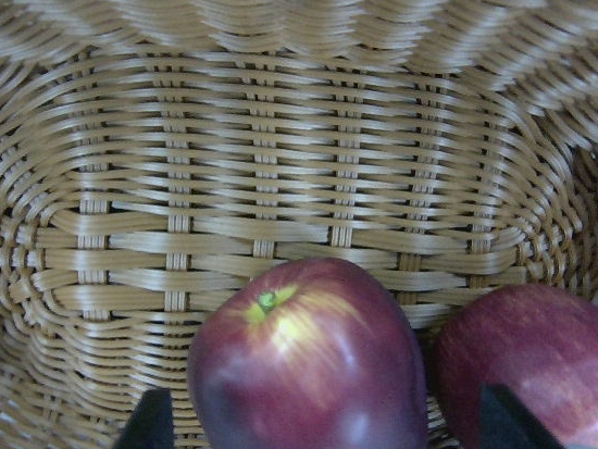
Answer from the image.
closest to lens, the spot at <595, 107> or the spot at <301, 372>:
the spot at <301, 372>
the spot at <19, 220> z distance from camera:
19.0 centimetres
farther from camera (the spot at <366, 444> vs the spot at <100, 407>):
the spot at <100, 407>
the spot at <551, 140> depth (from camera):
21.2 centimetres
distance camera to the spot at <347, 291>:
16.2 centimetres
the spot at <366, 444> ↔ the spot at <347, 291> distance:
4.5 centimetres
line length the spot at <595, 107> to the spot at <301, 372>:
14.3 centimetres
